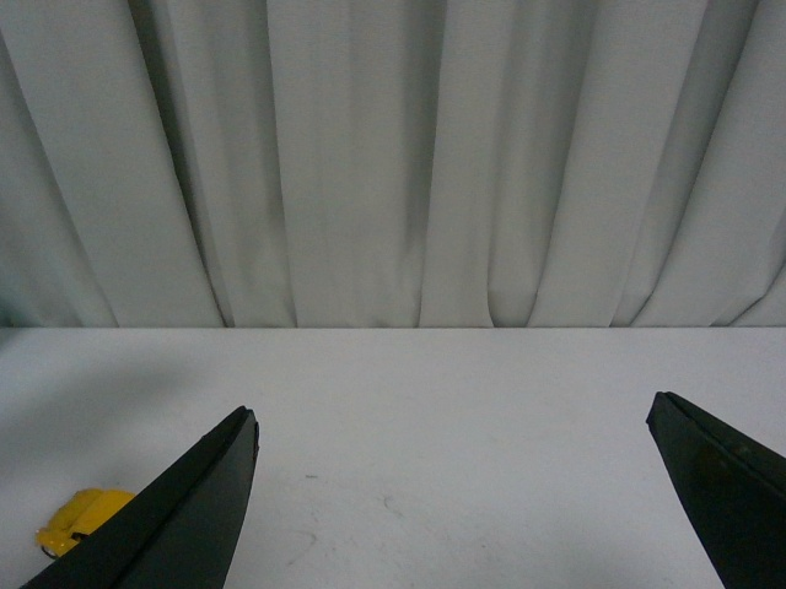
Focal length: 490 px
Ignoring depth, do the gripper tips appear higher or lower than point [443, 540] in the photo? Higher
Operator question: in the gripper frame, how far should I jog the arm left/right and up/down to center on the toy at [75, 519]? 0.236 metres left, 0.239 metres down
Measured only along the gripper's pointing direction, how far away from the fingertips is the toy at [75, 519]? Around 0.144 metres
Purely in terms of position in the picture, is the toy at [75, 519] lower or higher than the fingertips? Lower
